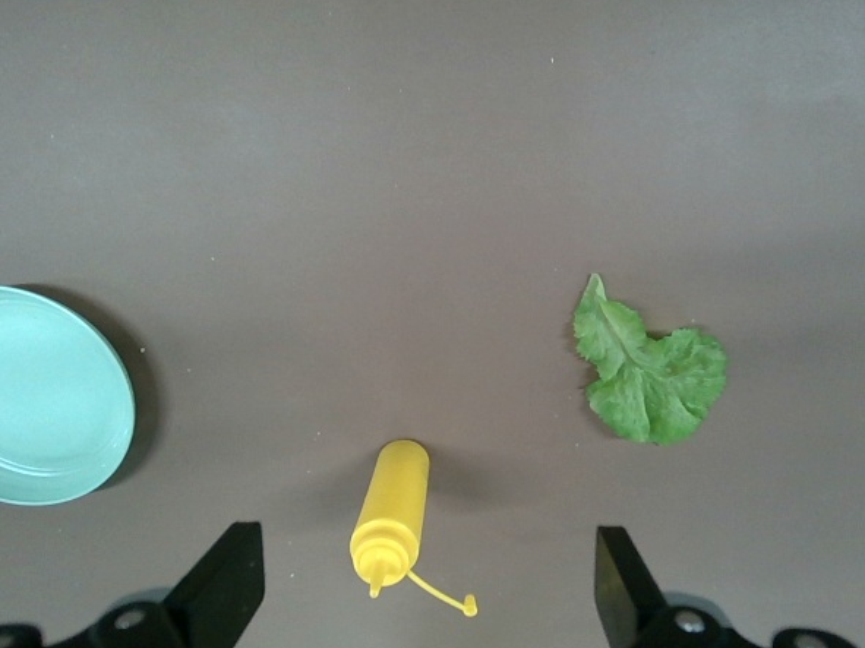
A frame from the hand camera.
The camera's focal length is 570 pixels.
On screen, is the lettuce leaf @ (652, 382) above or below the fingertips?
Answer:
above
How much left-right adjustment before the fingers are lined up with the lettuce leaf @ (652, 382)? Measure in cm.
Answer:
17.0 centimeters right
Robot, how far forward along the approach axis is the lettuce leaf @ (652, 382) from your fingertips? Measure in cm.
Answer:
32.5 centimeters
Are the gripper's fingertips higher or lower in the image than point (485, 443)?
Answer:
lower
